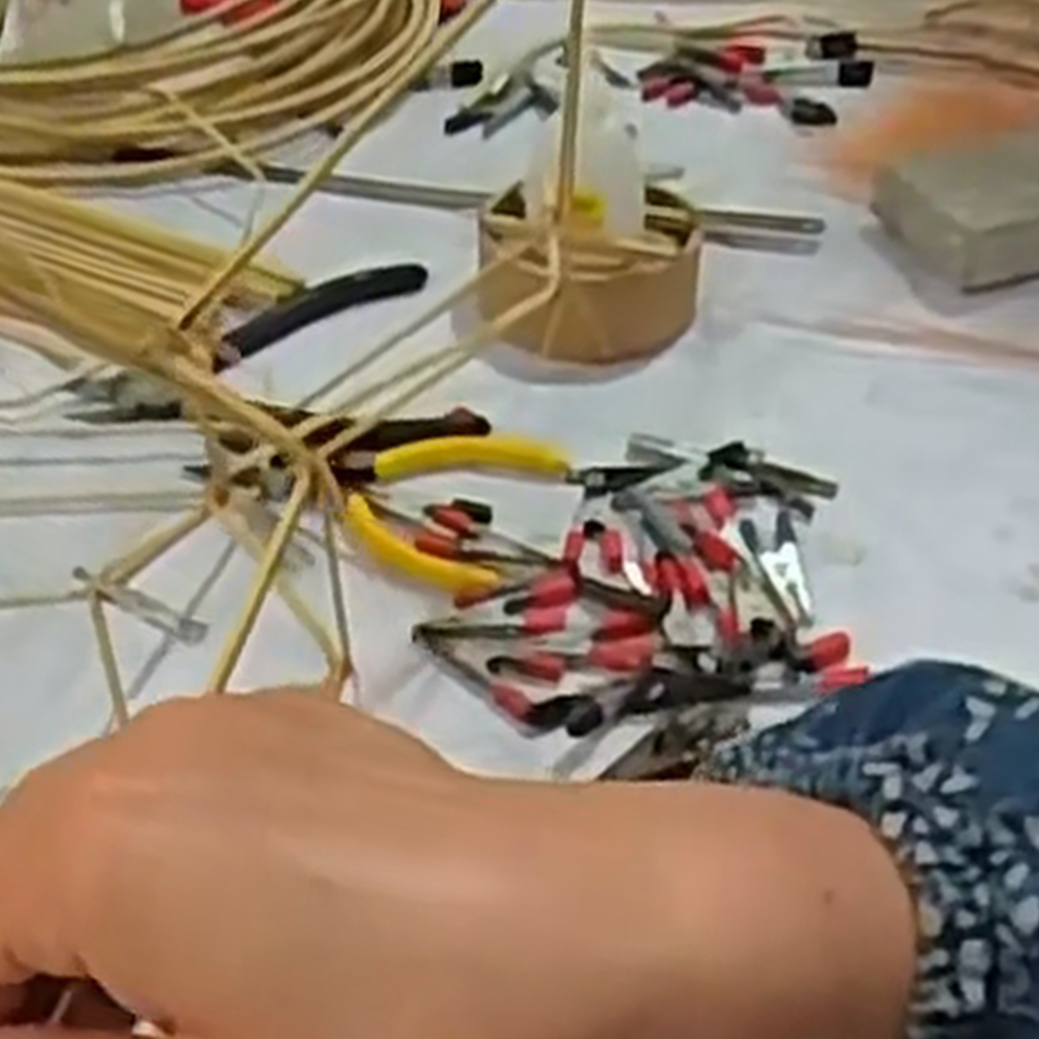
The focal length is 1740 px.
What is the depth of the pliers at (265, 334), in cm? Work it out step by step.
Edge pixels: (77, 420), (427, 274)
True size parallel to the image plane: about 13.9 cm
Size in the image = sqrt((427 - 77)^2 + (420 - 274)^2) = 379 px
Distance = focal length * true size / size in the image = 1740 * 13.9 / 379 = 63.8 cm
